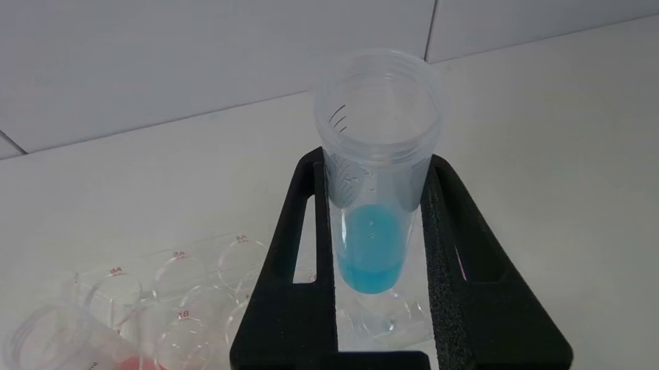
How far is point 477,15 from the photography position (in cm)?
38.0

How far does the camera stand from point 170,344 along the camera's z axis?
0.917 ft

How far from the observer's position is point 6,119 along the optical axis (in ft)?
1.11

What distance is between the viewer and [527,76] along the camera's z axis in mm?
406

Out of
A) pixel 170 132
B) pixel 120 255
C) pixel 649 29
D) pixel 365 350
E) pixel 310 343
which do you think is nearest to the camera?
pixel 310 343

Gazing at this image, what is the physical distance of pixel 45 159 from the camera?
373 mm

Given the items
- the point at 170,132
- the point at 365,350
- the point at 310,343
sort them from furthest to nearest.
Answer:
the point at 170,132 → the point at 365,350 → the point at 310,343

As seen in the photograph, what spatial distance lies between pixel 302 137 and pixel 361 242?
0.850ft

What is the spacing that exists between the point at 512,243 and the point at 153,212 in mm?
299

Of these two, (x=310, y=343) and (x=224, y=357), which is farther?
(x=224, y=357)

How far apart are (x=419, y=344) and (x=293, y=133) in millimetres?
215

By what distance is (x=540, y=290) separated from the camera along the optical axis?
0.29 m

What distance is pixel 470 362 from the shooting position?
0.07 metres

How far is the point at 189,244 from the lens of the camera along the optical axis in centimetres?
32.3

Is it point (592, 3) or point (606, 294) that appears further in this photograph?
point (592, 3)

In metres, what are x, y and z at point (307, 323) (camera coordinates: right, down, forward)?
(-0.004, 0.025, 0.072)

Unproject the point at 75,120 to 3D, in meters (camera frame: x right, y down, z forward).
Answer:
(-0.228, -0.058, 0.356)

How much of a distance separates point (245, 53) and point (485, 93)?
0.24 m

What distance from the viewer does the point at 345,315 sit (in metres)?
0.28

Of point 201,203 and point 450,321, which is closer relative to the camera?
point 450,321

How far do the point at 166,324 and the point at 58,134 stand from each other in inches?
8.34

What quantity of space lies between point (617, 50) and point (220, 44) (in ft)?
1.40

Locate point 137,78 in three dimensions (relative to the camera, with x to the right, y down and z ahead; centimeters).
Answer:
(-16.4, -9.2, 33.8)
